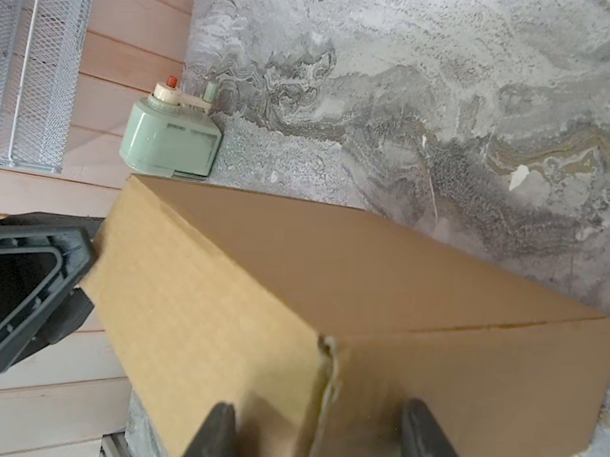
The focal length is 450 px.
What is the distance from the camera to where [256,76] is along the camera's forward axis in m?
0.427

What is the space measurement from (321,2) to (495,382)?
12.38 inches

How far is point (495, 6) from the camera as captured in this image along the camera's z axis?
22.6cm

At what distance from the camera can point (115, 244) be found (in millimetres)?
187

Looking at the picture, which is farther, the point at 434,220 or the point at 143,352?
the point at 434,220

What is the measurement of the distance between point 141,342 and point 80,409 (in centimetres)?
59.7

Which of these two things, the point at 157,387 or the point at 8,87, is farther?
the point at 8,87

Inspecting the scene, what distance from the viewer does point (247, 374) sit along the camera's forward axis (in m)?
0.106

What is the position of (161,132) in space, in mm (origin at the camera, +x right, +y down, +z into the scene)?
(-140, -90, 433)

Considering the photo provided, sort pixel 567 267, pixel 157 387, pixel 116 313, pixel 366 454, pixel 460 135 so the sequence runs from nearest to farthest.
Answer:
1. pixel 366 454
2. pixel 157 387
3. pixel 116 313
4. pixel 567 267
5. pixel 460 135

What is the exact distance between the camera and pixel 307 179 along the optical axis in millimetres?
348

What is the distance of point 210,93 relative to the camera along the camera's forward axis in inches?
18.16

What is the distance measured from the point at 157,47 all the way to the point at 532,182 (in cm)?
59.1

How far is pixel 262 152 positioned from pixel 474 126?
0.215 m

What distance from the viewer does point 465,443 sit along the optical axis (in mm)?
125

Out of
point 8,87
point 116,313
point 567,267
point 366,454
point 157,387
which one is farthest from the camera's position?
point 8,87

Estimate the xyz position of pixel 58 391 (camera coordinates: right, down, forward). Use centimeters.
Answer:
(-32.8, 19.8, 63.3)

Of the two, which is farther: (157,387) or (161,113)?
(161,113)

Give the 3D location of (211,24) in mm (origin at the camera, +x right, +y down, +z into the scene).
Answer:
(-117, -237, 530)

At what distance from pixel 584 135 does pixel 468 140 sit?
2.29 inches

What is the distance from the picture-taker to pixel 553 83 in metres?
0.201

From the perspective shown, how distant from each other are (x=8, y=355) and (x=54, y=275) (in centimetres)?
4.3

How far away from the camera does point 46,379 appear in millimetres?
622
